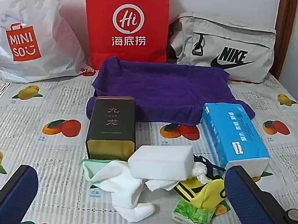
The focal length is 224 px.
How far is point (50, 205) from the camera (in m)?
0.305
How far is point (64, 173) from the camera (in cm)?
36.0
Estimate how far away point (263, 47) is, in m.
0.601
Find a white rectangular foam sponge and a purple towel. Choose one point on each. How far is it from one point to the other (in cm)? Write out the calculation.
White rectangular foam sponge: at (160, 160), depth: about 28.2 cm
Purple towel: at (158, 89), depth: about 57.7 cm
Gap in the image plane: about 11.5 cm
Depth gap = 57.7 - 28.2 = 29.5 cm
Straight-line distance = sqrt(gap in the image plane^2 + depth gap^2) = sqrt(11.5^2 + 29.5^2) = 31.7 cm
